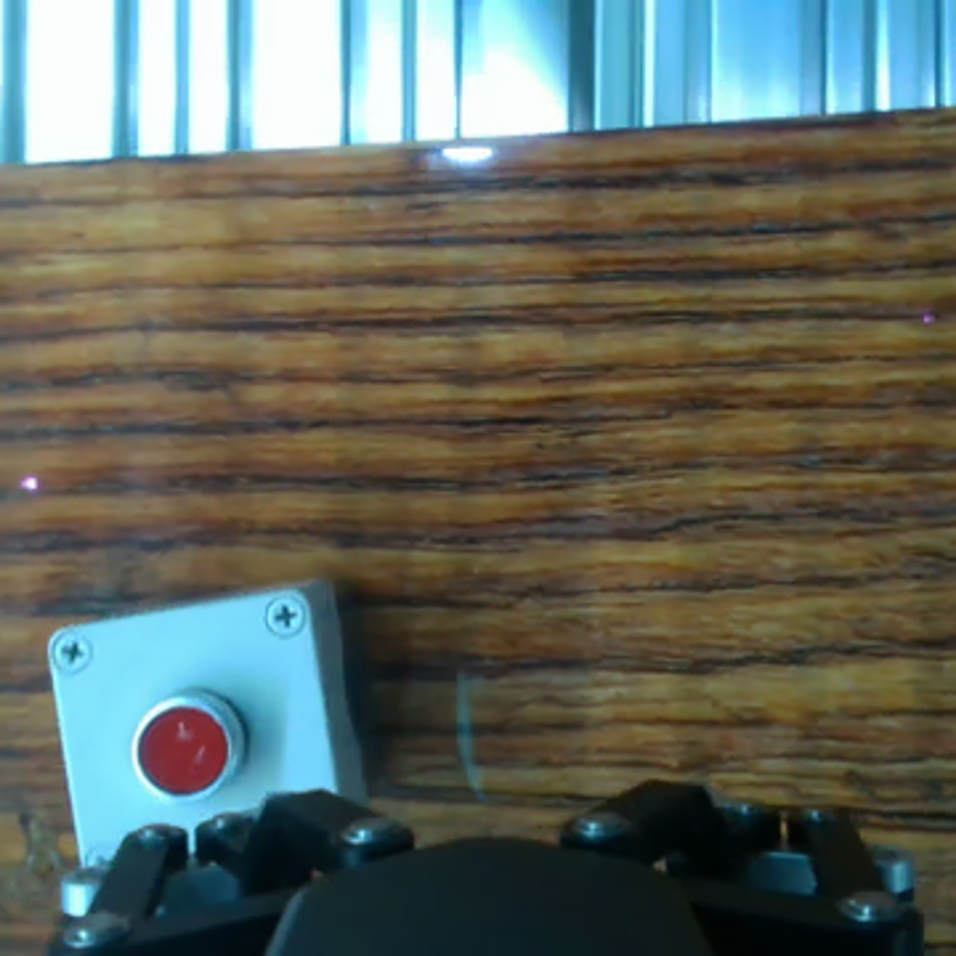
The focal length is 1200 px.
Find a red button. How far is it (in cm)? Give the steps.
Pixel: (184, 742)
Opposite edges: (139, 751), (229, 751)
Size in the image = 229 - 139 = 90 px
Real size ~ 2.3 cm
Distance = focal length * real size / size in the image = 1200 * 2.3 / 90 = 30.7 cm
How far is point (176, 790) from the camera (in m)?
0.309
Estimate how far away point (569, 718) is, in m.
0.398
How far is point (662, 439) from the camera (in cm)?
39.8
